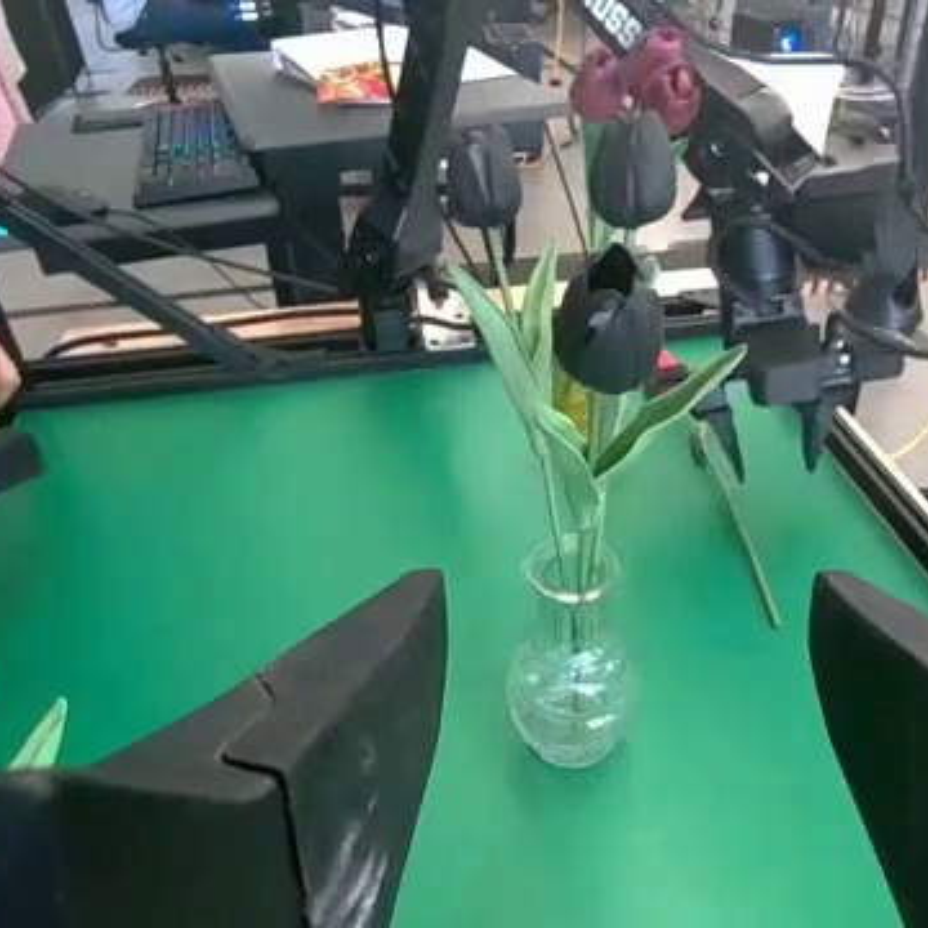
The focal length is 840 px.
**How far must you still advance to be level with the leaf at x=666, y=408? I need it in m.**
0.201

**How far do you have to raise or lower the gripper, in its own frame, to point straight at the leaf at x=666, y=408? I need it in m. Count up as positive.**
-0.031

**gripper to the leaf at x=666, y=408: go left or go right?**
right

